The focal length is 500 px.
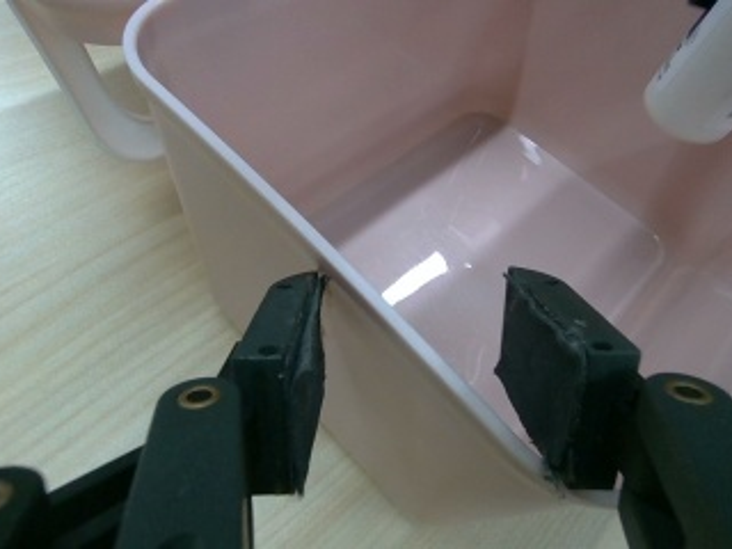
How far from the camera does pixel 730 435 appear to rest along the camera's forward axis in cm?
5.6

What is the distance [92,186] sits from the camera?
25.3 centimetres

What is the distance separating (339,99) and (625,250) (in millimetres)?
167

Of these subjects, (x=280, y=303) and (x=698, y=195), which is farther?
(x=698, y=195)

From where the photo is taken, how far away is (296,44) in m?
0.18

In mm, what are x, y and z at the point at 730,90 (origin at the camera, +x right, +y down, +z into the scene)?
(111, -56, 148)

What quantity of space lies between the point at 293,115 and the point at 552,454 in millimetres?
165

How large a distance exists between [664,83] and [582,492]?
0.481 feet

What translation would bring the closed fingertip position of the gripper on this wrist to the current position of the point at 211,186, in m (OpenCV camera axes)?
(-0.049, -0.029, 0.007)

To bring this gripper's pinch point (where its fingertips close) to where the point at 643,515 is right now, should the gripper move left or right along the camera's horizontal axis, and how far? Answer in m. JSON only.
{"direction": "right", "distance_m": 0.025}

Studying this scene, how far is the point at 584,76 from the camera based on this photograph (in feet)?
0.82

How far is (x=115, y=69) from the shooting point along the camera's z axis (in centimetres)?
29.5

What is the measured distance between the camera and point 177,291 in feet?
0.74

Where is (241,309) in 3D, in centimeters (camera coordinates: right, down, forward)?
(-4.8, 1.4, 19.1)

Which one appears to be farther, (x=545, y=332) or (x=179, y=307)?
(x=179, y=307)

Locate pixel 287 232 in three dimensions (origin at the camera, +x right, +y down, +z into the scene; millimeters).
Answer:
(-15, -8, 97)

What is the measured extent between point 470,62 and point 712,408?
24.0cm

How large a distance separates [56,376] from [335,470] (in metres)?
0.12

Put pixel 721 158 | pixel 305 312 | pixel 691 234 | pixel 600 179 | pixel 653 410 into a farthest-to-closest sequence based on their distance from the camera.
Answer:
pixel 600 179 → pixel 691 234 → pixel 721 158 → pixel 305 312 → pixel 653 410

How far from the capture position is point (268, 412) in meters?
0.07

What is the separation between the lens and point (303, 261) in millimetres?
100

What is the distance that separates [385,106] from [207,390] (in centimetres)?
19.9

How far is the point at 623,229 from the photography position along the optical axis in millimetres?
265

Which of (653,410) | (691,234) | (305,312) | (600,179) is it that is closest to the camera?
(653,410)

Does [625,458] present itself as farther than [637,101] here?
No

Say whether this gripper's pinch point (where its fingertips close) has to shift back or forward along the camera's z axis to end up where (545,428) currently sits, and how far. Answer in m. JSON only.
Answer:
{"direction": "back", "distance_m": 0.034}

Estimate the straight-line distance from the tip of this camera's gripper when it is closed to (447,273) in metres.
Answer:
0.13
